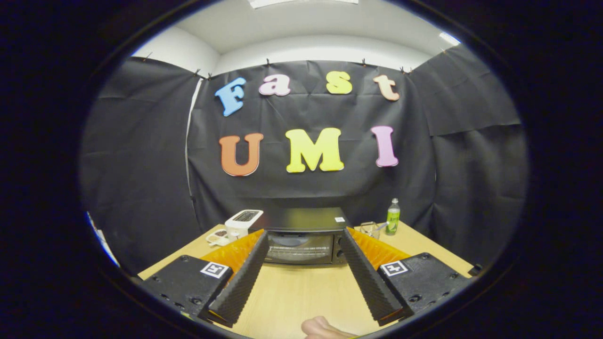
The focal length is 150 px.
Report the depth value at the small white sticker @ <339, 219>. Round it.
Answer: I'd say 52 cm.
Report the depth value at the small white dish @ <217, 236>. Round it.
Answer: I'd say 59 cm.
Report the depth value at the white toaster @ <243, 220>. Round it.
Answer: I'd say 55 cm.
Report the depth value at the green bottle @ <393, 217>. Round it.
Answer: I'd say 59 cm.
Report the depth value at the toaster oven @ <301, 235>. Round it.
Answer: I'd say 42 cm.
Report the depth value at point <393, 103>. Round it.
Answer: I'd say 88 cm.
